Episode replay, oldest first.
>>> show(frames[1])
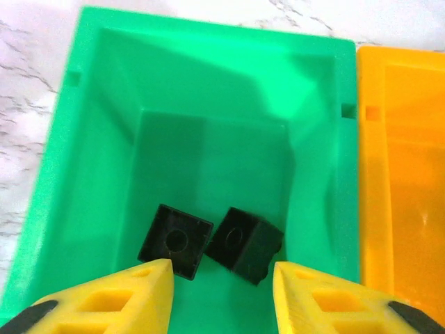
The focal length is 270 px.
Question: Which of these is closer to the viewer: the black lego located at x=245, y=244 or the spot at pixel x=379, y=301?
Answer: The spot at pixel x=379, y=301.

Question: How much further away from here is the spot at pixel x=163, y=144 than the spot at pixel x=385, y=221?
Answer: 8.2 centimetres.

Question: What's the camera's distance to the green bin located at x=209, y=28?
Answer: 11.6 centimetres.

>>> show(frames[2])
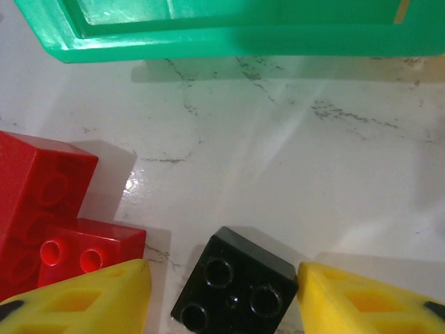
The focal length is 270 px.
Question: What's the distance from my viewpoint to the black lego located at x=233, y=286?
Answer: 8.5 centimetres.

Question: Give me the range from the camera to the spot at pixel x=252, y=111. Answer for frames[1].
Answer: 17.1 centimetres.

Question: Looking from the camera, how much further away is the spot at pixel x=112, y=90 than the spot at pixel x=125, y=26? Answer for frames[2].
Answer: 3.8 centimetres.

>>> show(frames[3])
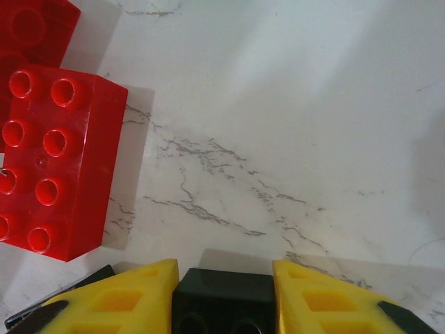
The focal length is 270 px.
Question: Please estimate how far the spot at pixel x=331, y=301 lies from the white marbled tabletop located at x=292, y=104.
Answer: 6.1 centimetres.

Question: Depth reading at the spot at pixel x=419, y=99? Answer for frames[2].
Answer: 9.6 centimetres.

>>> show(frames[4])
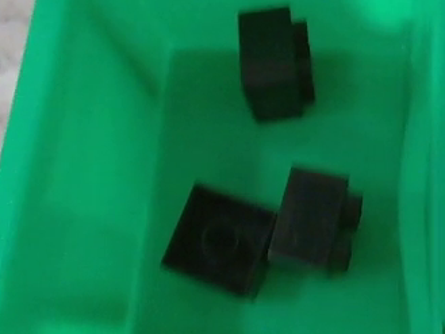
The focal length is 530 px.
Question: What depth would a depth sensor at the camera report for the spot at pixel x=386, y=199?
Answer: 19.1 centimetres.

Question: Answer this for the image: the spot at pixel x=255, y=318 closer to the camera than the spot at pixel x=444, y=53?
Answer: No.

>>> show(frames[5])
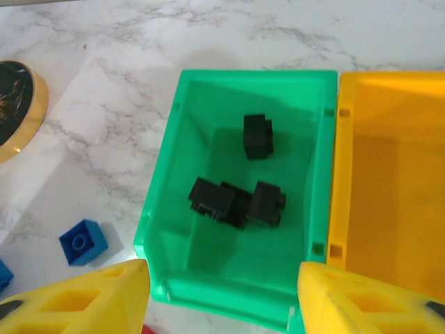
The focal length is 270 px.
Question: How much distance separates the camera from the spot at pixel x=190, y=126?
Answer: 22.5 centimetres.

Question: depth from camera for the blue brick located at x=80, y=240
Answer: 26.1 centimetres.

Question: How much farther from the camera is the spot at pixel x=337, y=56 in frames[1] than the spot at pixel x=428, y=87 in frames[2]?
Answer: 2.2 centimetres.

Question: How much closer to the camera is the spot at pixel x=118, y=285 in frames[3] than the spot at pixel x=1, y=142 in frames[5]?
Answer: 25.3 centimetres.

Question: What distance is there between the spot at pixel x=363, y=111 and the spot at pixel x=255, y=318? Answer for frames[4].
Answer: 8.9 centimetres.

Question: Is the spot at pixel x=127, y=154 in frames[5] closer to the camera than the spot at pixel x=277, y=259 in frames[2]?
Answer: No.

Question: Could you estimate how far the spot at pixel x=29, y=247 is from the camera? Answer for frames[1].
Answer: 9.2 centimetres.

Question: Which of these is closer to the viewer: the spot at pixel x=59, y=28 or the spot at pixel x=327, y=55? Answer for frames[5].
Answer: The spot at pixel x=327, y=55.

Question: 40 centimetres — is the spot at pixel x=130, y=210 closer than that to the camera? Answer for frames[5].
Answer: Yes.

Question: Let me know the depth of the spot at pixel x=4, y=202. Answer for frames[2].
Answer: 9.0 centimetres.

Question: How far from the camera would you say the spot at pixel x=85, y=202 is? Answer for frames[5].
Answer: 29.3 centimetres.

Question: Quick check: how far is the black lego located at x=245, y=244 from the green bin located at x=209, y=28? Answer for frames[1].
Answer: 10.2 centimetres.

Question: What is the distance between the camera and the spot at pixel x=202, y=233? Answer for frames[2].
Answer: 10.8 centimetres.

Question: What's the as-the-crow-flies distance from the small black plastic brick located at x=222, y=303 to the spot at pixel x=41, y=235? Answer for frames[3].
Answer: 6.4 centimetres.

